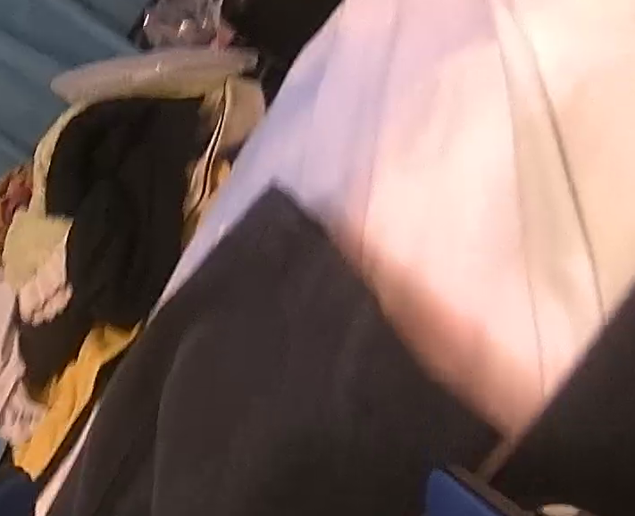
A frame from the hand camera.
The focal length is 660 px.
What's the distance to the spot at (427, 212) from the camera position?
about 28.6 centimeters
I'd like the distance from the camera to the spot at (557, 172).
about 24.5 centimeters
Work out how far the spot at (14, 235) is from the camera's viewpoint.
about 100.8 centimeters
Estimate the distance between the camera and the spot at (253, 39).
about 79.1 centimeters
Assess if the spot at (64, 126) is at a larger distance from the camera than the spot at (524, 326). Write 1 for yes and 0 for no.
1
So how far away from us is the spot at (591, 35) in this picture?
about 26.5 centimeters
